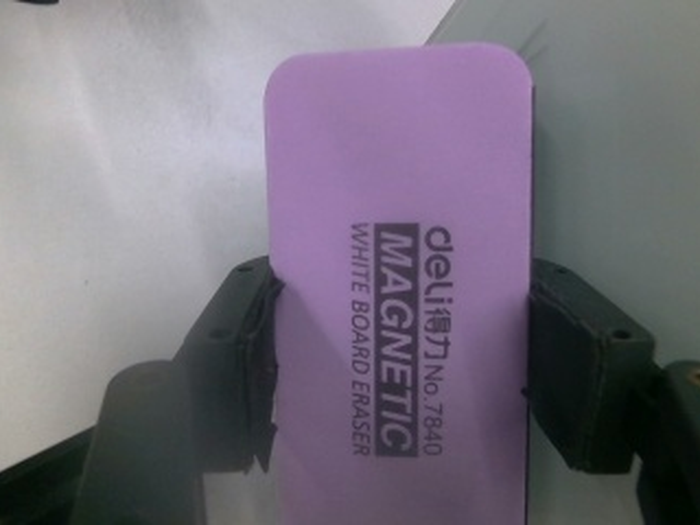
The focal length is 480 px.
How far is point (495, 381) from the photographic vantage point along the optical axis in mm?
80

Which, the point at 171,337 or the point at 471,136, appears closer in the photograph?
the point at 471,136

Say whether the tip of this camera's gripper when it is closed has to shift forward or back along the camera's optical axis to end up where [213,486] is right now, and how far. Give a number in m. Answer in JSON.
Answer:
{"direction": "forward", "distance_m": 0.023}

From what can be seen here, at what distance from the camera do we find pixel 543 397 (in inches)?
3.09

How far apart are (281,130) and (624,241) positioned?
6.5cm

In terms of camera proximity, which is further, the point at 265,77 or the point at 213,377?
the point at 265,77

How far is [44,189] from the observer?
0.167 m

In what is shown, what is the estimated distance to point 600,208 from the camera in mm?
88

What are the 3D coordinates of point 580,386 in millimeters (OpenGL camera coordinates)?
(34, -18, -70)

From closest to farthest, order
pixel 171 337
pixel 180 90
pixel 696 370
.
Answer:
pixel 696 370
pixel 171 337
pixel 180 90

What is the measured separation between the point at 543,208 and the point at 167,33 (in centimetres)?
17.8

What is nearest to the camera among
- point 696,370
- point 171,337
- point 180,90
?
point 696,370

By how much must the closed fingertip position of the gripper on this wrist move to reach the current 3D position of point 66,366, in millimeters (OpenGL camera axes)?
(-96, -25, -33)

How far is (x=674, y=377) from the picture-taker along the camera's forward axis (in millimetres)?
64

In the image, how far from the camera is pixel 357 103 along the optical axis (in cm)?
7.8

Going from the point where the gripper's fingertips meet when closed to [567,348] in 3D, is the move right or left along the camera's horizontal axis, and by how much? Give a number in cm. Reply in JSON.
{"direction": "right", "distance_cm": 2.4}

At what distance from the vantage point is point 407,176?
3.07 inches

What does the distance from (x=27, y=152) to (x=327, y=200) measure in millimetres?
148

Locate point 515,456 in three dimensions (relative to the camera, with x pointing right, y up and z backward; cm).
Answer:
(2.8, -3.3, -8.1)

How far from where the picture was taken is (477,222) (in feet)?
0.254

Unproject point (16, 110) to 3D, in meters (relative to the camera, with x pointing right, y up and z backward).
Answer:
(-0.125, 0.057, -0.178)

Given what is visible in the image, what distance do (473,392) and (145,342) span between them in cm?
11.1

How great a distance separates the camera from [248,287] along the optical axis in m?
0.081

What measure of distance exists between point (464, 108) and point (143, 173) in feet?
0.444

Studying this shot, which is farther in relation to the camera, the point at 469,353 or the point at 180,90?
the point at 180,90

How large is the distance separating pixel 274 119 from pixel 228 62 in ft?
0.448

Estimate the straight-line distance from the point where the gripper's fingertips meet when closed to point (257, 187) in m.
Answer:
0.085
